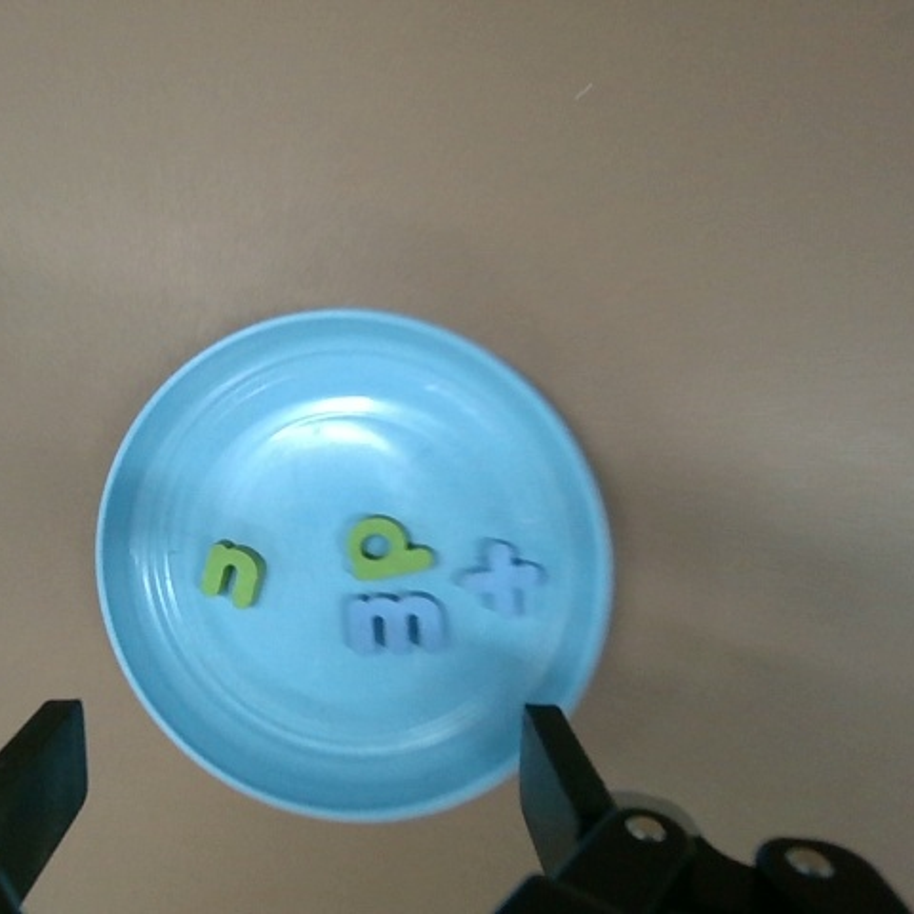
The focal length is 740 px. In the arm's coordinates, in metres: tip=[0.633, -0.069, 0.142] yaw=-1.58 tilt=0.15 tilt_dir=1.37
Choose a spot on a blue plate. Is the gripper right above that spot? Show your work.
Blue plate: pixel (353, 534)
Going straight down, the gripper lands at: (372, 601)
Gap right in the picture: about -0.006 m
Gap up in the picture: about 0.027 m
Picture right, in the arm's axes = (cos(yaw), sin(yaw)) = (cos(-1.58), sin(-1.58)) = (-0.009, -1.000)
Picture up, in the arm's axes = (-sin(yaw), cos(yaw)) = (1.000, -0.009)
Move = gap right * picture right + gap up * picture up = -0.006 * (-0.009, -1.000) + 0.027 * (1.000, -0.009) = (0.027, 0.006) m
Goal = tip + move = (0.633, -0.069) + (0.027, 0.006) = (0.660, -0.063) m
Distance to move = sqrt(0.027^2 + 0.006^2) = 0.028 m
Lined up (within 0.02 m)? 0.028 >= 0.02, so no
